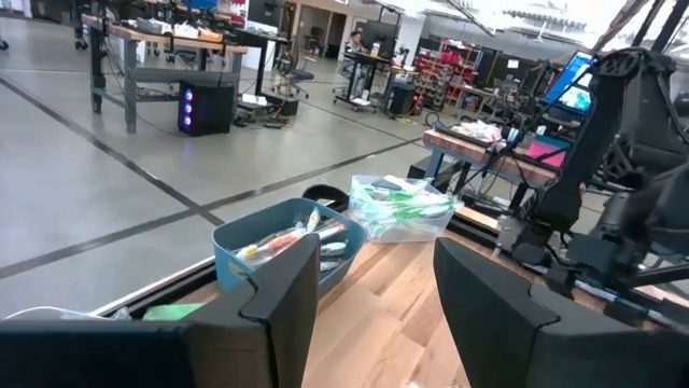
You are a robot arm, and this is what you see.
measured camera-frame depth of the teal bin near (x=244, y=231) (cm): 48.8
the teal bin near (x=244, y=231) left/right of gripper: left
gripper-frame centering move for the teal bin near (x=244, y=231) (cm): left: 15.4 / down: 15.6
